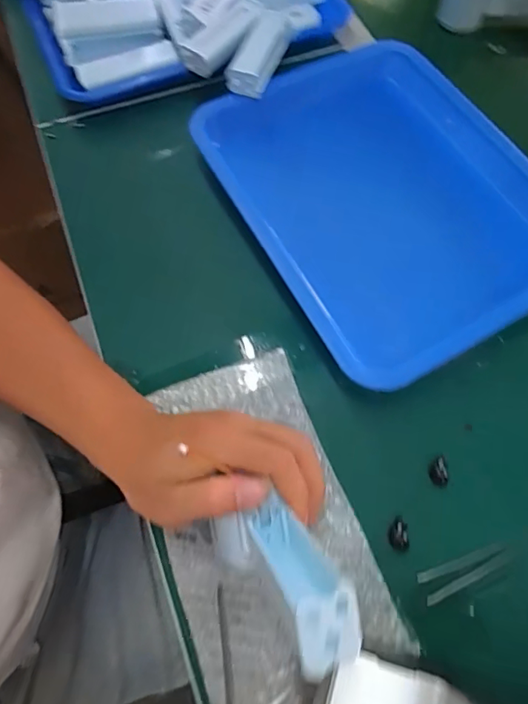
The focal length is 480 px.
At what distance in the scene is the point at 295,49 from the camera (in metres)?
0.514

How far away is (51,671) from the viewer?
47.6 centimetres

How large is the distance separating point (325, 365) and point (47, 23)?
494 millimetres

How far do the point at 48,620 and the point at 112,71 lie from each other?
53.9 cm

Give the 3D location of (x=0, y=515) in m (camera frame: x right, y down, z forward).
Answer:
(-0.168, 0.103, 0.344)

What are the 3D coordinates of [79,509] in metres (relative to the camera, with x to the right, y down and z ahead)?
(-0.164, 0.139, 0.472)

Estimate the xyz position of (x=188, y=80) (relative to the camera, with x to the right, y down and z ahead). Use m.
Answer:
(-0.078, -0.292, 0.500)

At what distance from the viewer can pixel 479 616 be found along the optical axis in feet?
1.028

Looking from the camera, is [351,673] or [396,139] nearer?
[351,673]

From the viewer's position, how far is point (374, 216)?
579 millimetres

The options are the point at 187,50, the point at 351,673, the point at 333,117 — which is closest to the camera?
the point at 351,673

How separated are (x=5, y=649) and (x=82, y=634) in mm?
153

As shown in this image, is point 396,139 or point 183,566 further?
point 396,139

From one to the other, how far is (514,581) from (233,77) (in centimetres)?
47.5

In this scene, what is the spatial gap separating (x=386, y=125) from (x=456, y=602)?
45.6cm

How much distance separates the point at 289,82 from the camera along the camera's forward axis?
50.3cm

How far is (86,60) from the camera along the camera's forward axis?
0.508 meters

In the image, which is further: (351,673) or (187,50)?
(187,50)

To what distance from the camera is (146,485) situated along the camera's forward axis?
301 mm

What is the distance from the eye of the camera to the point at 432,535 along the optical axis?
1.114ft

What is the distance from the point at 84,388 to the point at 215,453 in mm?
117

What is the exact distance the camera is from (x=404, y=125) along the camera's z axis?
1.629 feet

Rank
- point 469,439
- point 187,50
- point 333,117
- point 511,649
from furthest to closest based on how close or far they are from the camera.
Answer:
point 333,117 → point 187,50 → point 469,439 → point 511,649
